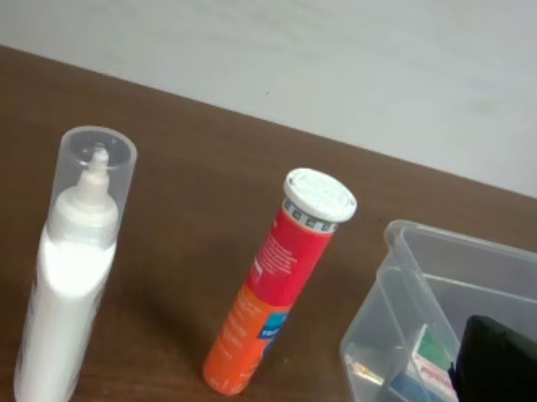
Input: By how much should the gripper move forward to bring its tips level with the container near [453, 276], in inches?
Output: 7.6 in or so.
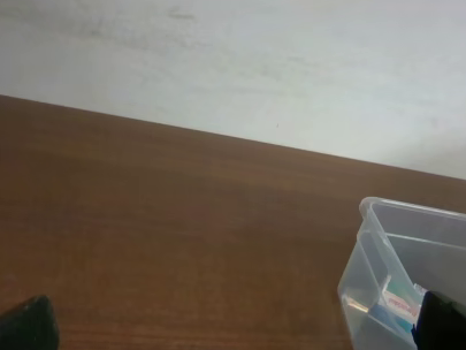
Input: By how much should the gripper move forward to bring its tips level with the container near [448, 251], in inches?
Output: 8.6 in or so.
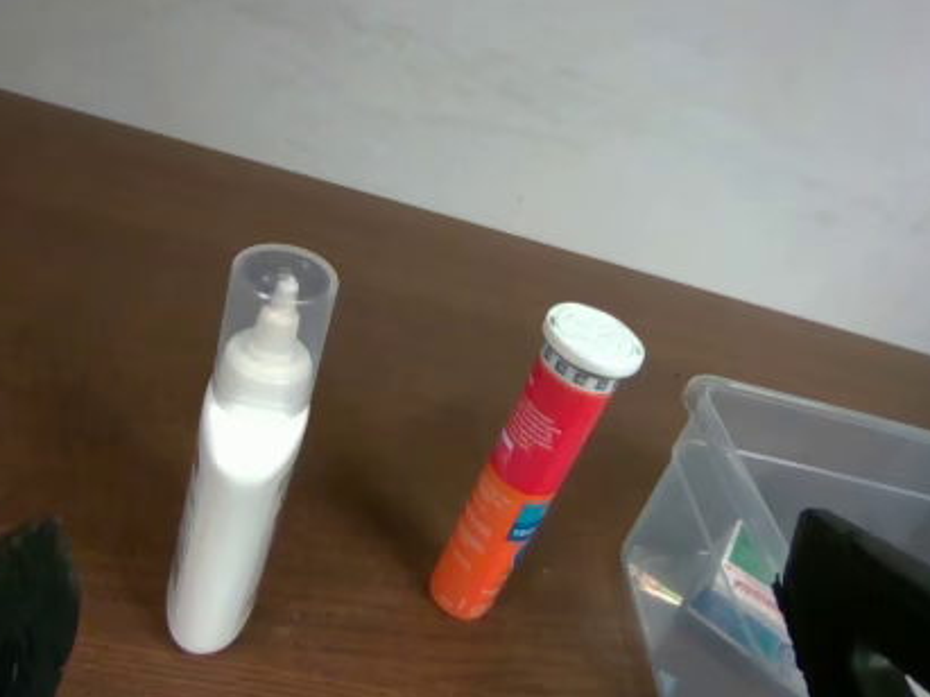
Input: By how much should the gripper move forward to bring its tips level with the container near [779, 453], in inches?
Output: 7.6 in or so.
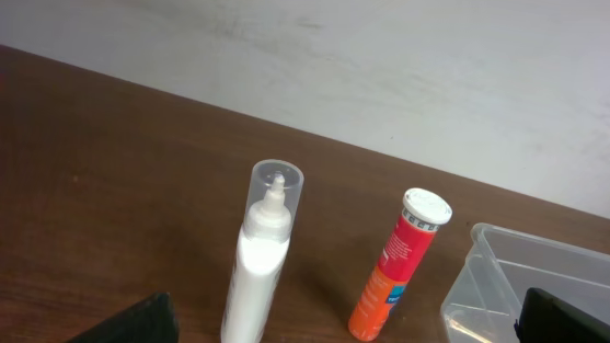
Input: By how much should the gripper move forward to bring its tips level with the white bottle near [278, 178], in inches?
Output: 4.4 in or so.
